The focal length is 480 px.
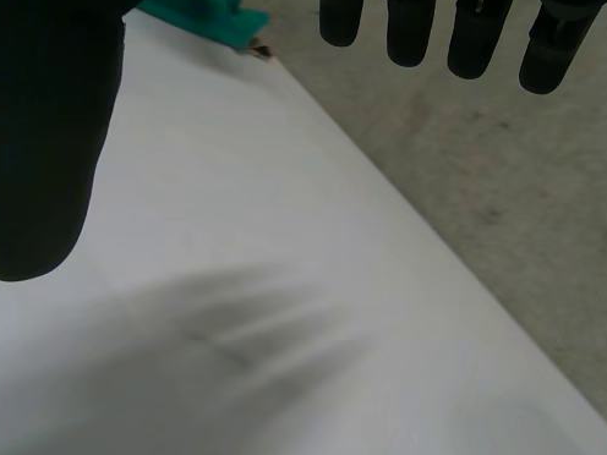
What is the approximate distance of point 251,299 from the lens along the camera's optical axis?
0.278 m

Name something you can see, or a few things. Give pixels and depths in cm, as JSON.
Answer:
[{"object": "teal cloth", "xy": [202, 4], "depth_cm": 58.4}]

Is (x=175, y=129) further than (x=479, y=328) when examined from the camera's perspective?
No

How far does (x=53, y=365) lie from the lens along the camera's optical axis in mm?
174

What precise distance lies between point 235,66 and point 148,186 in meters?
0.353

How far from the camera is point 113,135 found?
0.308m

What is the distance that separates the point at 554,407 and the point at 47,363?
0.490 m

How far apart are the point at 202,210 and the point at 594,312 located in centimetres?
52.2

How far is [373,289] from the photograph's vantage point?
1.301ft

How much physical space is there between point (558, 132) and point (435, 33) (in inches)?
8.63

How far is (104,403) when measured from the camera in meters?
0.175

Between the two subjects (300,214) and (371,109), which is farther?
(371,109)

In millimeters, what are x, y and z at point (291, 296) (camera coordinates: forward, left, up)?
(308, 7, -44)

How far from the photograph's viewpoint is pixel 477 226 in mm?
658

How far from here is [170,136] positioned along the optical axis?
0.356 metres

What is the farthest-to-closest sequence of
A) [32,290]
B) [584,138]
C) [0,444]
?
[584,138] → [32,290] → [0,444]

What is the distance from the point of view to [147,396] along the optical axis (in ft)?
0.620

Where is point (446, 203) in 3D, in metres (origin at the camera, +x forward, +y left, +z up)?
(0.681, -0.203, 0.034)
